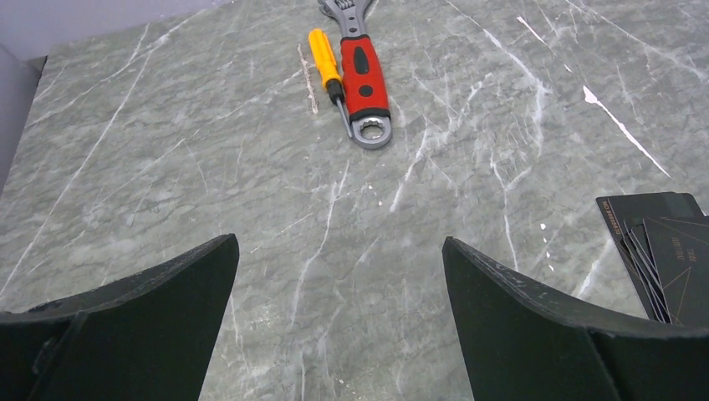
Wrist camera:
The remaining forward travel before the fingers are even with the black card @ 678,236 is 4.5 centimetres.
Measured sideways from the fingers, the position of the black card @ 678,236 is 20.8 centimetres right.
